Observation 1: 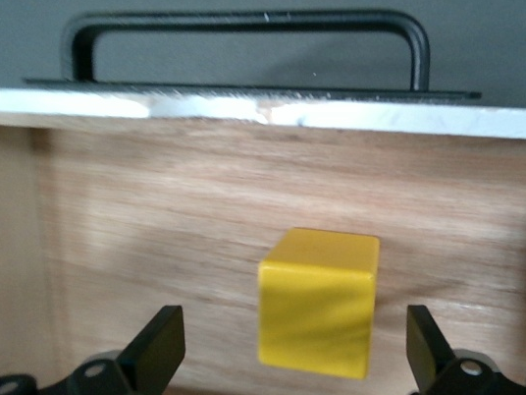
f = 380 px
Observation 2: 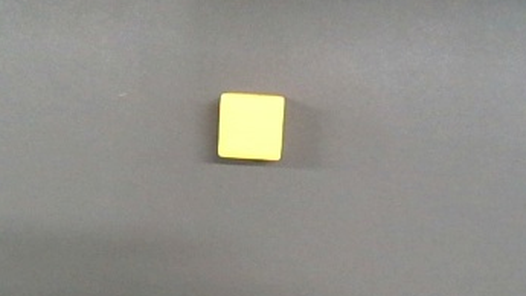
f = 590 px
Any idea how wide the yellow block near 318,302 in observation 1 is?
About 2 in.
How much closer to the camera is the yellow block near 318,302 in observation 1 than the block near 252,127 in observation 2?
13 in.
